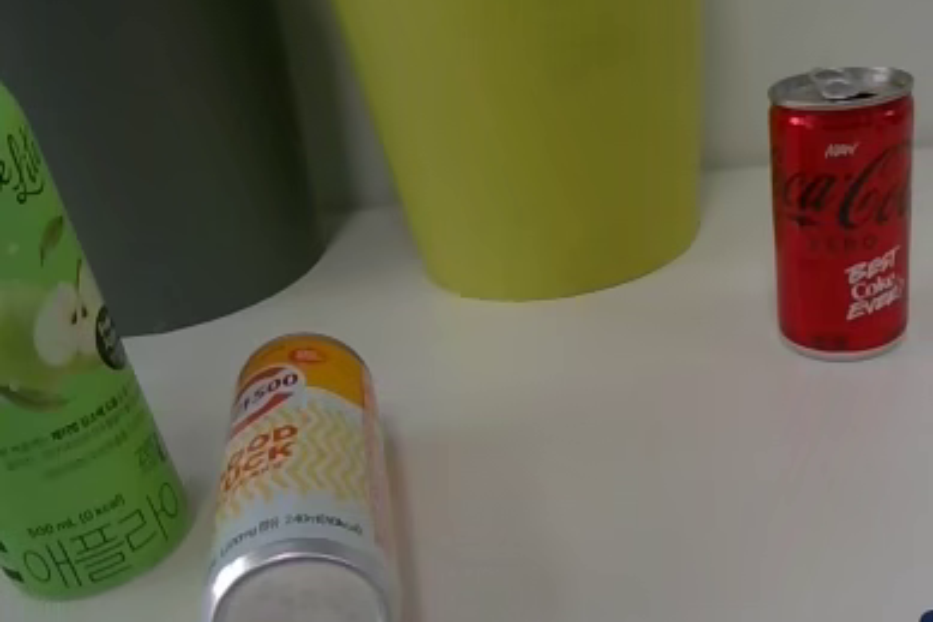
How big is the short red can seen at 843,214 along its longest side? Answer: 10.9 centimetres
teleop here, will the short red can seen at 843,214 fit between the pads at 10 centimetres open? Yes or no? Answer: yes
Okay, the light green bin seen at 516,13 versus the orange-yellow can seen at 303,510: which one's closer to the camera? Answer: the orange-yellow can
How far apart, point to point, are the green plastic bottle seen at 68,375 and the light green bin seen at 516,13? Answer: 23.0 centimetres
